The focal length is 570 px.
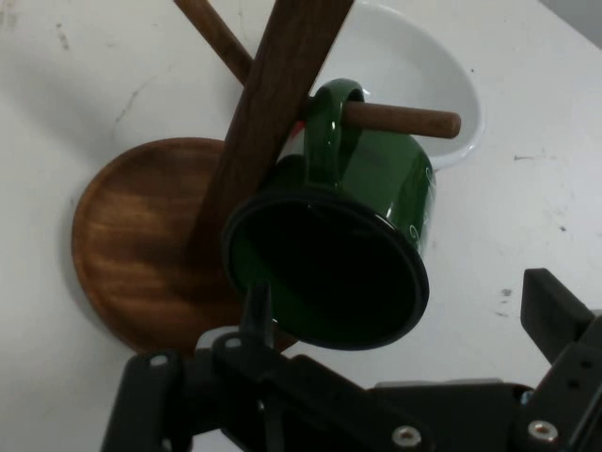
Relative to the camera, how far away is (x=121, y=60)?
1.230 ft

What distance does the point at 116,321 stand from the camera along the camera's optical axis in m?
0.271

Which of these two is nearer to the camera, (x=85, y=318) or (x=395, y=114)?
(x=395, y=114)

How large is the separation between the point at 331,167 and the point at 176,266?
119mm

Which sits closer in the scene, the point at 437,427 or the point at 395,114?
the point at 437,427

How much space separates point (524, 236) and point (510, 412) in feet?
1.173

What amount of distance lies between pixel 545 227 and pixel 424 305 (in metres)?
0.274

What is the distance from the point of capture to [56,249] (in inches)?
11.61

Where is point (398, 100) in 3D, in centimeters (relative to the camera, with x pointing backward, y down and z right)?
(-41.8, -9.2, 7.1)

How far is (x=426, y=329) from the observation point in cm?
35.9

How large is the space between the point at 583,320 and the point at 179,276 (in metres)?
0.193

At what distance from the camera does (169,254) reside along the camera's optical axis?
288 mm

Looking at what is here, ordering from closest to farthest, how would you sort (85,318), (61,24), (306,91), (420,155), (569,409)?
1. (569,409)
2. (306,91)
3. (420,155)
4. (85,318)
5. (61,24)

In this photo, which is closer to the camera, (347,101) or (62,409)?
(347,101)

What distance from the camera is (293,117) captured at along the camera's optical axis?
0.202m

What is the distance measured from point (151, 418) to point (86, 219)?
19.0 centimetres

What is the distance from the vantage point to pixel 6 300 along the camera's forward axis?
0.896 ft

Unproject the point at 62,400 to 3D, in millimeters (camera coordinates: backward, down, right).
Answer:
(-261, 80, -108)

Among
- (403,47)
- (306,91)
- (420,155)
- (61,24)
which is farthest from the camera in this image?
(403,47)

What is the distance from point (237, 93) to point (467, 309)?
21.5 cm

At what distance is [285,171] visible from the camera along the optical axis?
220 mm

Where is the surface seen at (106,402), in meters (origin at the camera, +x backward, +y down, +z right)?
(-0.267, 0.083, -0.091)

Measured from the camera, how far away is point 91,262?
0.274 meters
